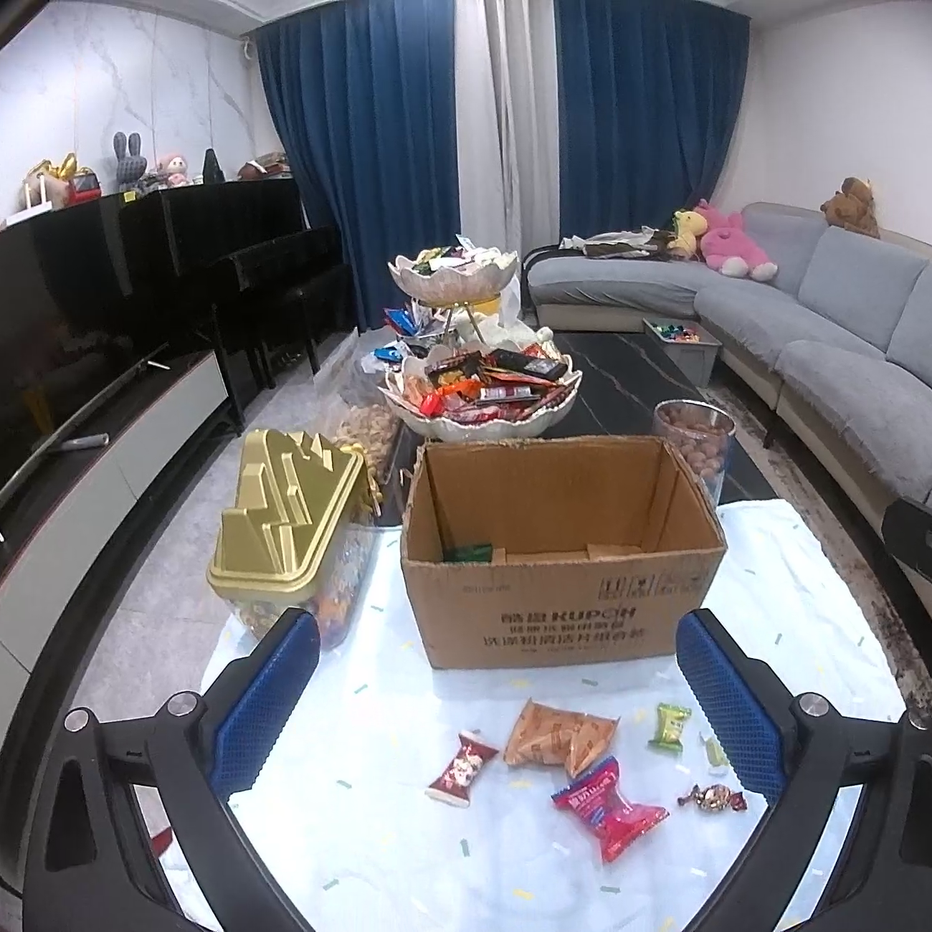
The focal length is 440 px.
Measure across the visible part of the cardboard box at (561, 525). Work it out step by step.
True size ~ 20.0 cm
Edge pixels: (558, 440), (568, 664)
Size in pixels = sqrt((568 - 558)**2 + (664 - 440)**2) = 224 px
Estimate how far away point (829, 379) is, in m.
0.90
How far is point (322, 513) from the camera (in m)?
0.40
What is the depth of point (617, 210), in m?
2.18
